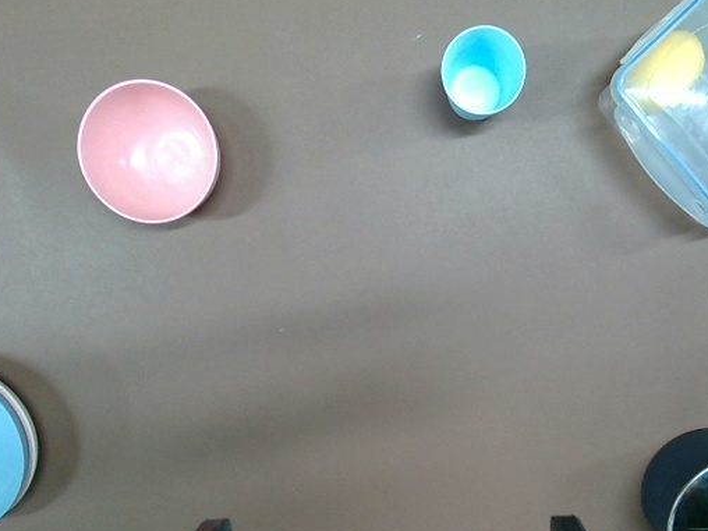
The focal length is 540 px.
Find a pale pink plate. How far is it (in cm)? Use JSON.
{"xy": [145, 144], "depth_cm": 56.0}
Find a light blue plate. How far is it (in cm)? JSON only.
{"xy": [6, 427], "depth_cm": 60.2}
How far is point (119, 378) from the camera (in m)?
0.619
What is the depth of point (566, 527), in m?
0.139
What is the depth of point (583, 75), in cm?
56.4
